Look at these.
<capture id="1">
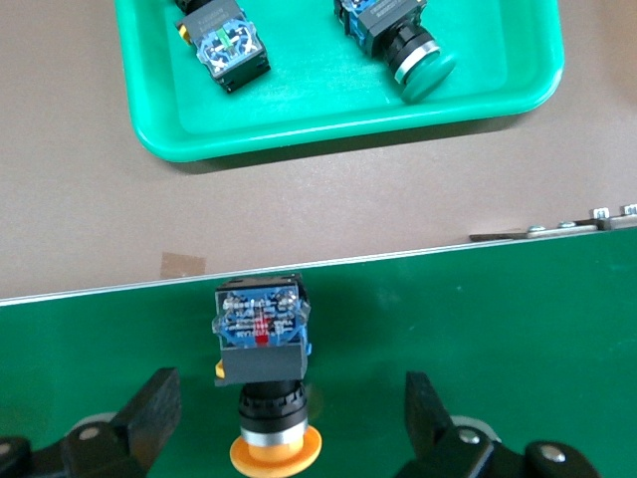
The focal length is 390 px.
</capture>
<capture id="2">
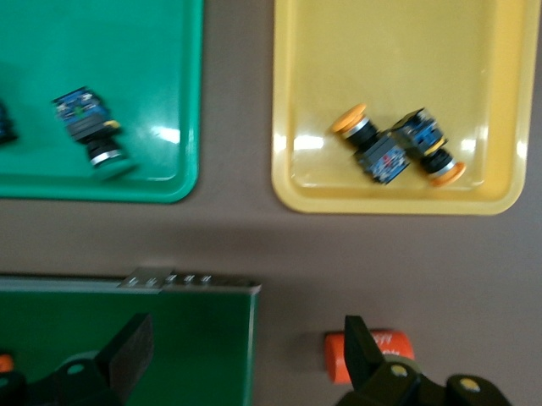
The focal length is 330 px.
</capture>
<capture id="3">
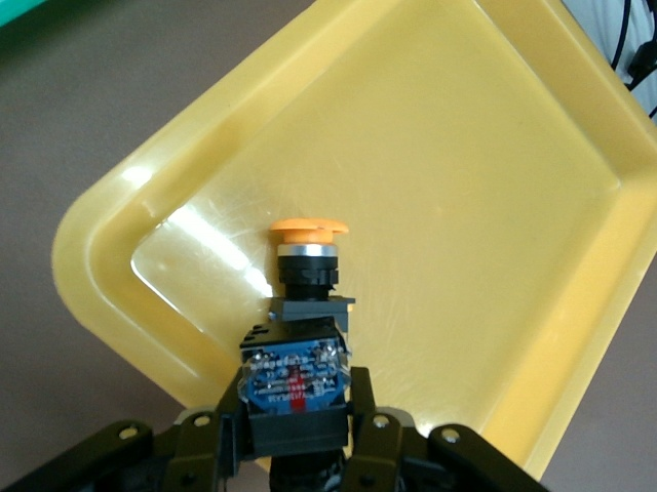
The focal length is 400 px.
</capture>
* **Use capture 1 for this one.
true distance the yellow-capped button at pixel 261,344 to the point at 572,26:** 0.269 m
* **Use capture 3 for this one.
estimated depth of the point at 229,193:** 0.202 m
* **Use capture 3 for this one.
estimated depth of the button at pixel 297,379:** 0.129 m
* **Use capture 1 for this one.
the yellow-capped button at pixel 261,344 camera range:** 0.142 m
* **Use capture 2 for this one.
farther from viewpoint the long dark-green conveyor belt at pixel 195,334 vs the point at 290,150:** the point at 290,150
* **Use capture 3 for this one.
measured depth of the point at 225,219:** 0.201 m
